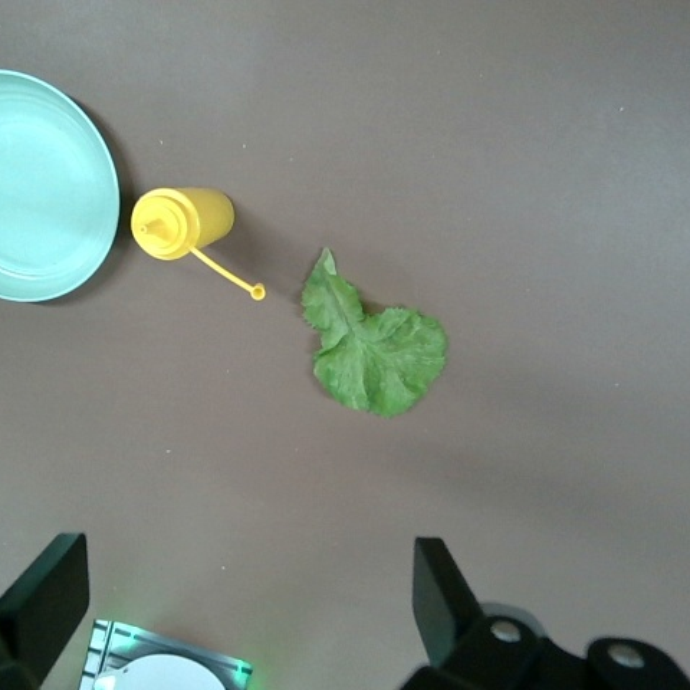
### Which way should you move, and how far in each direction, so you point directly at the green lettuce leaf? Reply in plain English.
9.4 centimetres right and 0.6 centimetres up, then it's aligned.

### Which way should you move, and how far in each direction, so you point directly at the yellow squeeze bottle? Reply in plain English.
6.3 centimetres left and 11.8 centimetres up, then it's aligned.

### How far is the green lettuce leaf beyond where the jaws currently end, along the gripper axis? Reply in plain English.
The green lettuce leaf is 36.4 centimetres ahead.

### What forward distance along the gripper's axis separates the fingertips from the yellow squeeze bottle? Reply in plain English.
About 21.4 centimetres.

